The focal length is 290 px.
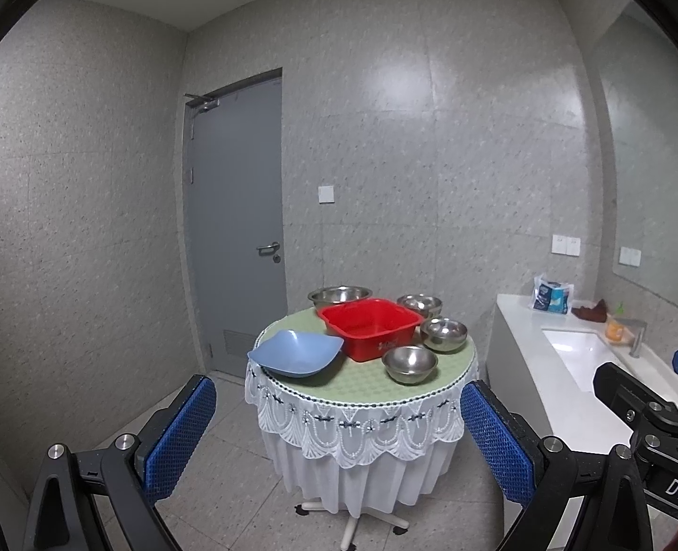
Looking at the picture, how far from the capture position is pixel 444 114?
1231mm

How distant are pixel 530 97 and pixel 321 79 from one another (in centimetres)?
111.0

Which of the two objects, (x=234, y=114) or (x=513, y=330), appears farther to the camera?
(x=234, y=114)

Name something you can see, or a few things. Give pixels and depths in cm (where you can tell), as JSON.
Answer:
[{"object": "round cloth-covered counter", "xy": [364, 391], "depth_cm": 55.5}, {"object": "blue dish", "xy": [296, 353], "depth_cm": 66.8}, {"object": "red tub", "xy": [370, 327]}]

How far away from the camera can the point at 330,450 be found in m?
0.542

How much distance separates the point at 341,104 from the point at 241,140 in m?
0.686

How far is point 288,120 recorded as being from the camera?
1.515m

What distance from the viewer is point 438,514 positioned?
94.5cm

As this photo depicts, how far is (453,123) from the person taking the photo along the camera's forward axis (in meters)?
1.227

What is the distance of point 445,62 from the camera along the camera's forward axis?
3.791ft

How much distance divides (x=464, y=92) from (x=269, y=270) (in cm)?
149.3

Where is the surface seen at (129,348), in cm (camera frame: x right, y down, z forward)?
(-140.7, 45.8, 157.4)

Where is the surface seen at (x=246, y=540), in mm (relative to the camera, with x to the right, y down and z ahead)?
(-398, 1109, 823)

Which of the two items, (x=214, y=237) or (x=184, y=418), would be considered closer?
(x=184, y=418)

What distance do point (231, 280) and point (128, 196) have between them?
0.933 metres

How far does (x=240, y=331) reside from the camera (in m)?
1.988

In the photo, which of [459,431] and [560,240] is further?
[560,240]

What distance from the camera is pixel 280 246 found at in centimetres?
172.2
